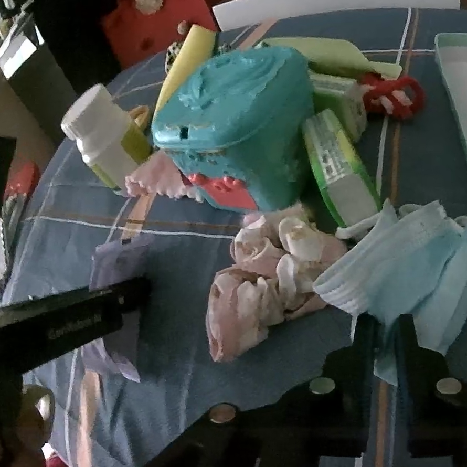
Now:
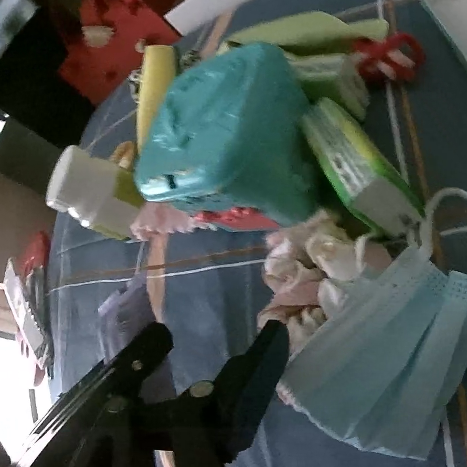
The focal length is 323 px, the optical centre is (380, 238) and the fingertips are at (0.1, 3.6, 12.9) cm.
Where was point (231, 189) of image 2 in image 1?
[231, 153]
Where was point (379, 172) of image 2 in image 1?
[356, 170]
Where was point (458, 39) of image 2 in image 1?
[456, 93]
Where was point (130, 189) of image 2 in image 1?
[137, 144]
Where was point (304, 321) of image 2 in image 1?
[257, 286]
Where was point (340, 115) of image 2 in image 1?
[337, 125]
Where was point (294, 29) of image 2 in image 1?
[321, 50]
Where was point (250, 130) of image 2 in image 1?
[262, 111]
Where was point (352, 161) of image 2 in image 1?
[336, 158]
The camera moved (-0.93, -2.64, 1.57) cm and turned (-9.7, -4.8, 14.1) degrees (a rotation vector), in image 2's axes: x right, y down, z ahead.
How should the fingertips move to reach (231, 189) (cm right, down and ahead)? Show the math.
Same point in image 1: (231, 153)
Lens distortion: large, but it has little effect on this depth
With the camera's turn undone = (231, 153) rotated by (9.7, 4.8, -14.1) degrees = (233, 134)
Disparity in y = 134 - 189 = -55 px
Pixels from centre = 134 - 238 = -104 px
Depth = (focal length * move down - pixels from centre * move ahead) / disparity = (323 * (-2.64) - (-104) * 1.57) / (-55) = (-852.72 - (-163.28)) / (-55) = -689.44 / (-55) = 12.5 cm
Right of the camera ≈ -6.3 cm
Down from the camera ≈ -2.1 cm
From the fingertips = (right, down, depth) - fingertips = (-6.3, -2.1, 12.5) - (0.1, 3.6, 12.9) = (-6.4, -5.7, -0.4) cm
Between the fingers? no
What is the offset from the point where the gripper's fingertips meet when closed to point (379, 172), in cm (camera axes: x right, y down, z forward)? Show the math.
Same point in image 1: (356, 170)
Lens distortion: small
With the camera's turn undone = (356, 170) rotated by (9.7, 4.8, -14.1) degrees = (359, 116)
Disparity in y = 116 - 172 = -56 px
Pixels from centre = 116 - 238 = -122 px
Depth = (focal length * move down - pixels from centre * move ahead) / disparity = (323 * (-2.64) - (-122) * 1.57) / (-56) = (-852.72 - (-191.54)) / (-56) = -661.18 / (-56) = 11.8 cm
Right of the camera = (x - centre x) * depth / focal length = (379 - 380) * 11.8 / 323 = 0.0 cm
Down from the camera = (y - centre y) * depth / focal length = (172 - 238) * 11.8 / 323 = -2.4 cm
From the fingertips = (right, down, depth) - fingertips = (0.0, -2.4, 11.8) - (0.1, 3.6, 12.9) = (-0.1, -6.0, -1.1) cm
Between the fingers? no
